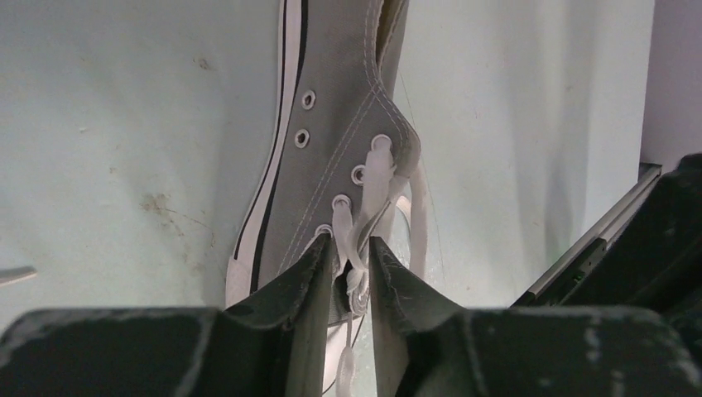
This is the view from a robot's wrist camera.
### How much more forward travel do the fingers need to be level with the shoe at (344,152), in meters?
Roughly 0.035 m.

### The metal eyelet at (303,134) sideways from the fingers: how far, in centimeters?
Close to 2.0 cm left.

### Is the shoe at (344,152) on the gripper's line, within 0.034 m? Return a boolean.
True

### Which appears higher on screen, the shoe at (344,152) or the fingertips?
In the picture, the shoe at (344,152) appears higher than the fingertips.

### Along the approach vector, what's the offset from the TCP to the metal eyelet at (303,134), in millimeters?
The metal eyelet at (303,134): 45 mm.

